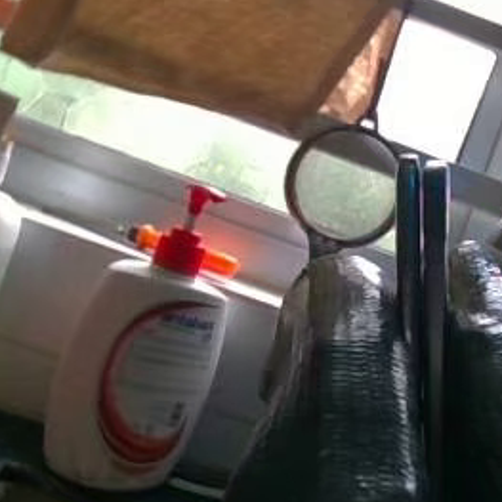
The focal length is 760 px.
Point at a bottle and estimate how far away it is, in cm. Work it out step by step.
Pixel: (142, 354)
Opposite edges: (89, 485), (211, 190)
Size in pixels = √((211 − 89)² + (485 − 190)²) = 319 px
Real size ≈ 19.3 cm
Depth = focal length × real size ÷ size in pixels = 760 × 19.3 ÷ 319 = 46.0 cm
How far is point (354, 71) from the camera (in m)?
0.532
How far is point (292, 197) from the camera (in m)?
0.526
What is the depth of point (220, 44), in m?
0.523
